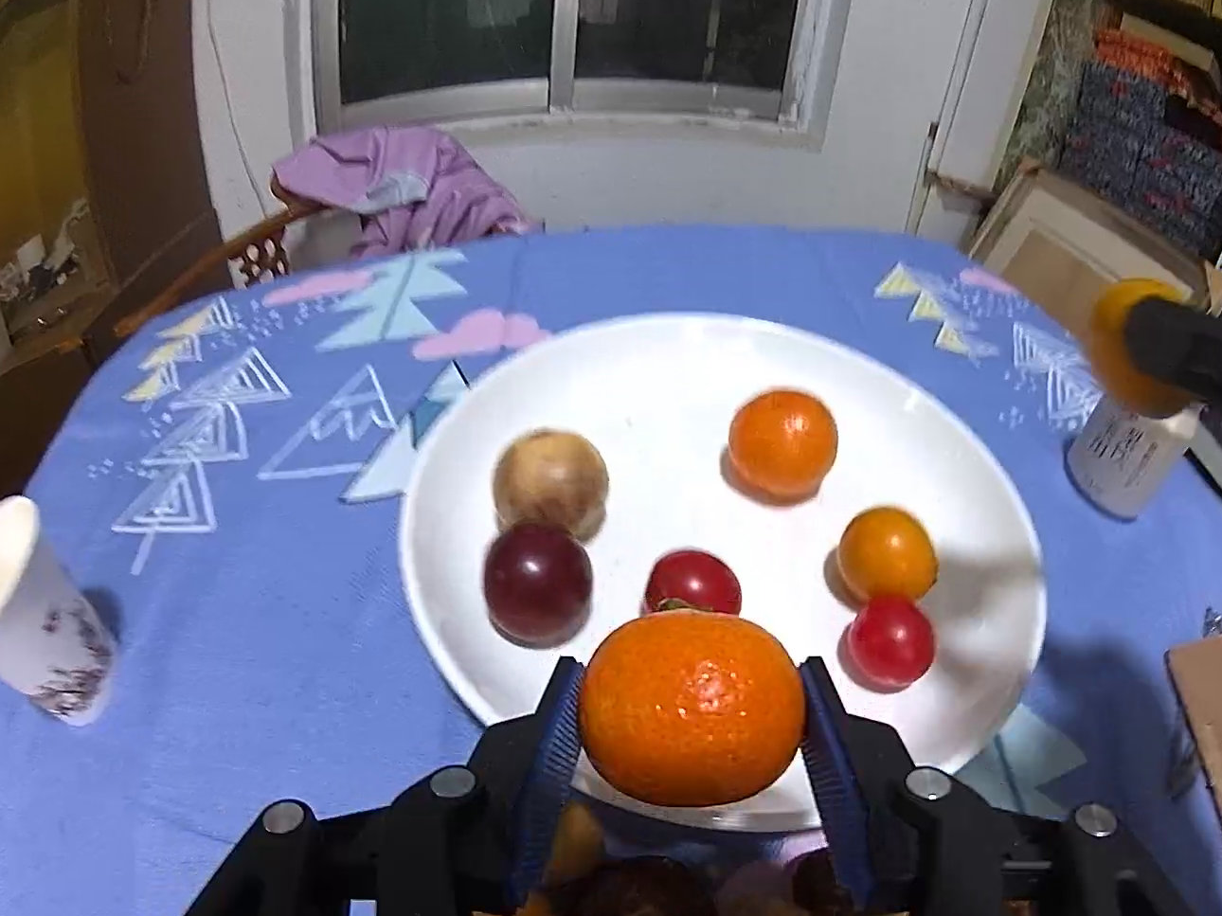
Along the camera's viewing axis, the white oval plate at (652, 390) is 11.4 in out.
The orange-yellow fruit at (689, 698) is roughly 1.6 in across.
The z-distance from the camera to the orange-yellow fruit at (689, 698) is 3.7 in.
